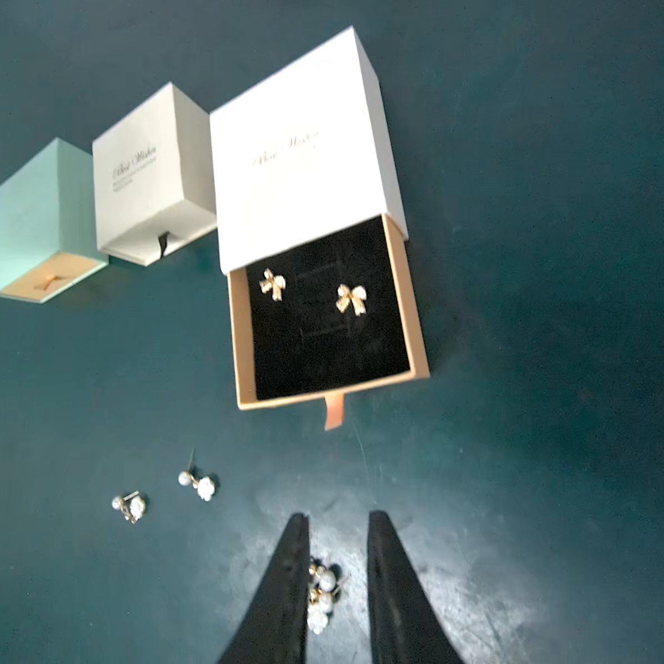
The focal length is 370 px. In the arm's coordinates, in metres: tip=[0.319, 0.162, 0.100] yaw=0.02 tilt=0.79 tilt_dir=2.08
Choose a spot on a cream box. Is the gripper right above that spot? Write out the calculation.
Cream box: at (150, 172)
Where the gripper would land: (417, 485)
Error right in the picture ≈ -0.151 m
Error up in the picture ≈ 0.170 m
Picture right, in the arm's axes = (cos(yaw), sin(yaw)) = (cos(0.02), sin(0.02)) = (1.000, 0.020)
Picture up, in the arm's axes = (-sin(yaw), cos(yaw)) = (-0.020, 1.000)
Move = error right × picture right + error up × picture up = -0.151 × (1.000, 0.020) + 0.170 × (-0.020, 1.000) = (-0.154, 0.167) m
Target = tip + move = (0.319, 0.162) + (-0.154, 0.167) = (0.165, 0.329) m
Length of the move = √((-0.154)² + 0.167²) = 0.227 m
Lined up (within 0.02 m)? 0.227 ≥ 0.02, so no
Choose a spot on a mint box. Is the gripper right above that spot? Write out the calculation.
Mint box: at (47, 224)
Where the gripper would land: (417, 485)
Error right in the picture ≈ -0.261 m
Error up in the picture ≈ 0.160 m
Picture right, in the arm's axes = (cos(yaw), sin(yaw)) = (cos(0.02), sin(0.02)) = (1.000, 0.020)
Picture up, in the arm's axes = (-sin(yaw), cos(yaw)) = (-0.020, 1.000)
Move = error right × picture right + error up × picture up = -0.261 × (1.000, 0.020) + 0.160 × (-0.020, 1.000) = (-0.264, 0.155) m
Target = tip + move = (0.319, 0.162) + (-0.264, 0.155) = (0.055, 0.317) m
Length of the move = √((-0.264)² + 0.155²) = 0.306 m
Lined up (within 0.02 m)? 0.306 ≥ 0.02, so no
